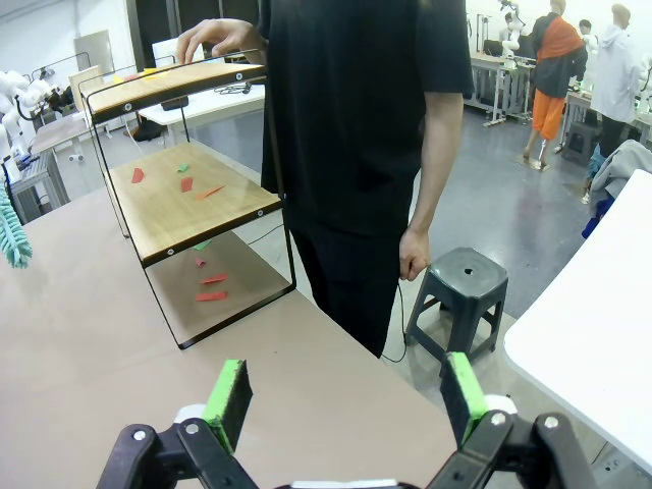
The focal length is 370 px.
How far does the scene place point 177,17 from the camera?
5.052m

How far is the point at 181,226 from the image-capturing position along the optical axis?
0.457m

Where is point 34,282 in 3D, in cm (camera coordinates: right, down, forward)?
(-65.6, 6.5, 63.6)

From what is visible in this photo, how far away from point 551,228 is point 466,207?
0.618m

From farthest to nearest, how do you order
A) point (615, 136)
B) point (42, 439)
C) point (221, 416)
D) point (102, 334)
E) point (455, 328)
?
point (615, 136) > point (455, 328) > point (102, 334) > point (42, 439) > point (221, 416)

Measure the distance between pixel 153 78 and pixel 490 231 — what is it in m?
2.122

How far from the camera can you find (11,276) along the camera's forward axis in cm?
65.9

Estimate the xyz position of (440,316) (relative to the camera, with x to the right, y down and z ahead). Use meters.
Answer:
(0.504, 0.277, 1.554)

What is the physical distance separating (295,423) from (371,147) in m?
0.405

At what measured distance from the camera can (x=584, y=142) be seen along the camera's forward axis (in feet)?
9.276

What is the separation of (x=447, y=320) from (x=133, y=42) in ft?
20.510

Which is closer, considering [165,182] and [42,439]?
[42,439]

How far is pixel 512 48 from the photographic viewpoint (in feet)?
11.689

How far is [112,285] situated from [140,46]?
621.8 cm

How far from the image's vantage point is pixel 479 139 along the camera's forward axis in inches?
137.63

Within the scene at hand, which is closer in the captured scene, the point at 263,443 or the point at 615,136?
the point at 263,443

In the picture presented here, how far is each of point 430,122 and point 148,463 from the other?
1.817 ft

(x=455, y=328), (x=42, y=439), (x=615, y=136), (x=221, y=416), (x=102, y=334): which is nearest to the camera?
(x=221, y=416)

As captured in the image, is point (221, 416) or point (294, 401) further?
point (294, 401)

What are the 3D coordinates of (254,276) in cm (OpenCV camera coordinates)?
(-12.5, 4.0, 62.5)

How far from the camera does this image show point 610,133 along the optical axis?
2.040 meters

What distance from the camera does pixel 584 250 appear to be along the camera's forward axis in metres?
0.618

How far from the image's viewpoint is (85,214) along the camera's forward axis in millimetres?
873
